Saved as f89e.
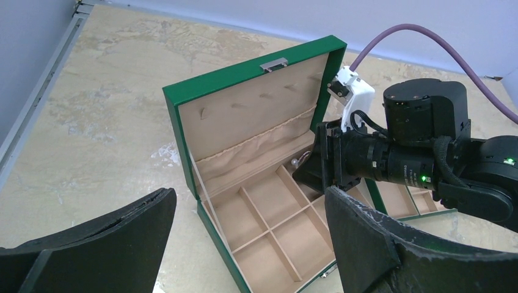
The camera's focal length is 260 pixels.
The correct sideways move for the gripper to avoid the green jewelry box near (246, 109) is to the right.
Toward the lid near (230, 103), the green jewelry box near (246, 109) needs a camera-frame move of 1.6 cm to the left, 0.3 cm up and 2.6 cm back.
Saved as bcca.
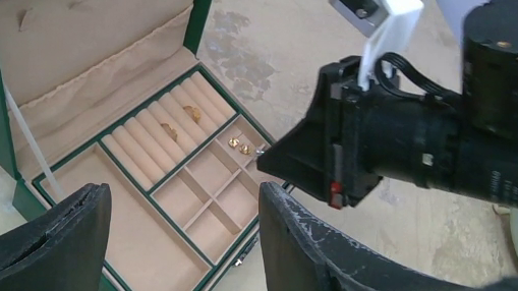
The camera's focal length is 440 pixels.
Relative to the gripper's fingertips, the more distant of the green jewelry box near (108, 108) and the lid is the green jewelry box.
